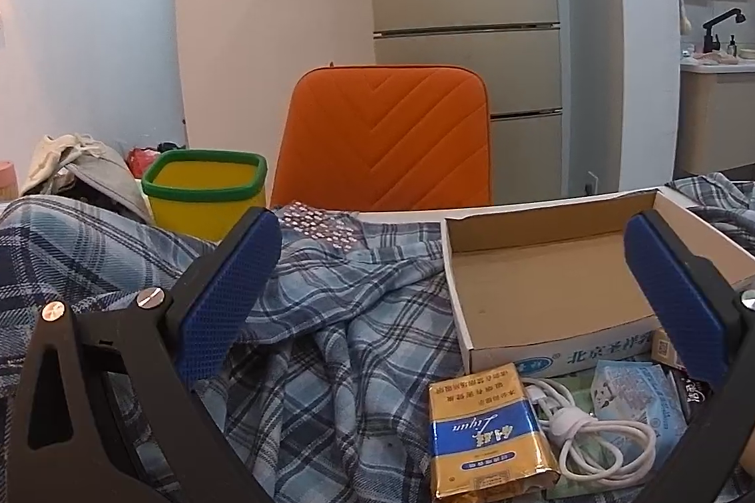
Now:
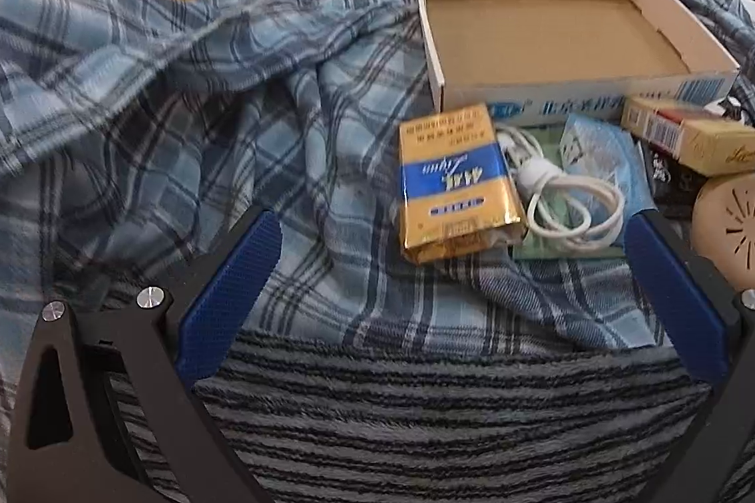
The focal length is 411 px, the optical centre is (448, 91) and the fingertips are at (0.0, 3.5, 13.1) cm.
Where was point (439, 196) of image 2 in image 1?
[470, 452]
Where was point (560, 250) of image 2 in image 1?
[594, 486]
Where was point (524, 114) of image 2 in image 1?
[553, 366]
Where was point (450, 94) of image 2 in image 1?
[478, 356]
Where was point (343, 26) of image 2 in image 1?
[370, 283]
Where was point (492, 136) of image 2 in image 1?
[521, 393]
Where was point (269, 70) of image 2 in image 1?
[298, 327]
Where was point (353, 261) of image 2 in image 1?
out of view
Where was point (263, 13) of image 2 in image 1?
[292, 266]
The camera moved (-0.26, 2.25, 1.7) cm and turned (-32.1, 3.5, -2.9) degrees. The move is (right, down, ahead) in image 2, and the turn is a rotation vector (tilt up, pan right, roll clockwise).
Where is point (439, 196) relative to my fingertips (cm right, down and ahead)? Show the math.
In image 1: (470, 452)
Lens distortion: too large to triangulate
Depth ≈ 19.1 cm
Right of the camera = (x - centre x) * depth / focal length = (439 - 448) * 19.1 / 411 = -0.4 cm
Down from the camera = (y - centre y) * depth / focal length = (196 - 91) * 19.1 / 411 = 4.9 cm
From the fingertips = (right, down, depth) - fingertips = (-0.4, 4.9, 19.1) - (0.0, 3.5, 13.1) = (-0.4, 1.4, 6.0) cm
Between the fingers? no
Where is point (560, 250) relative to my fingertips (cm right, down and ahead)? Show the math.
In image 1: (594, 486)
Lens distortion: too large to triangulate
Depth ≈ 18.8 cm
Right of the camera ≈ 5.5 cm
Down from the camera ≈ 7.9 cm
From the fingertips = (right, down, depth) - fingertips = (5.5, 7.9, 18.8) - (0.0, 3.5, 13.1) = (5.5, 4.4, 5.7) cm
Between the fingers? no
